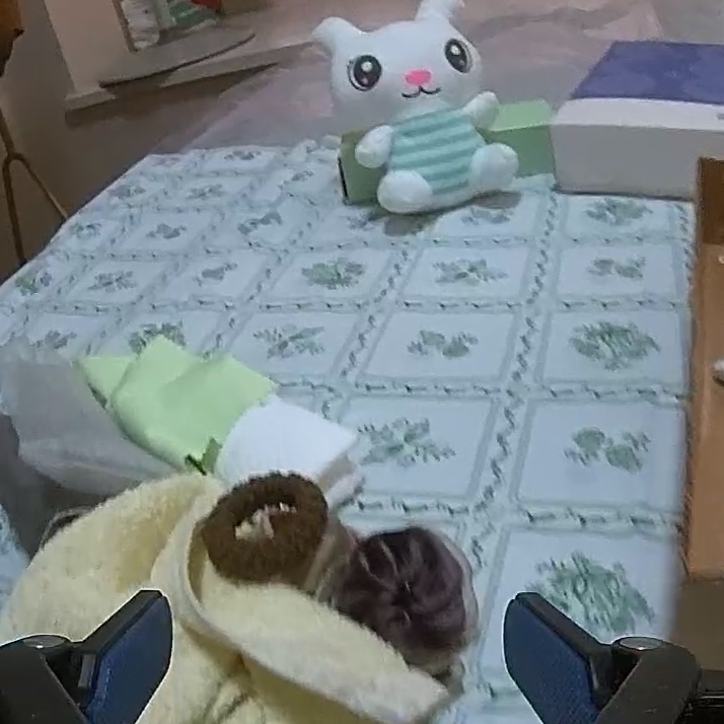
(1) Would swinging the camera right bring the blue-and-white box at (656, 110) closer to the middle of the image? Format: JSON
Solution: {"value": "yes"}
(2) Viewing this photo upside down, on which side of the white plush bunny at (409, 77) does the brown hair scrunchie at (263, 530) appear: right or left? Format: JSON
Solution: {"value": "right"}
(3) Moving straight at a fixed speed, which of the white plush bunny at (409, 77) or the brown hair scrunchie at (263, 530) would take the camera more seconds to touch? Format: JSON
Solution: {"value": "the white plush bunny"}
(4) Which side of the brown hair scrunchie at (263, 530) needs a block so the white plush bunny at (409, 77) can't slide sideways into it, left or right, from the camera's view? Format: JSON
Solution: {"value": "right"}
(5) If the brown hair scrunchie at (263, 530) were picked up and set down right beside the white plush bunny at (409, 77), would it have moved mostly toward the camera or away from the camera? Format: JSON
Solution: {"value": "away from the camera"}
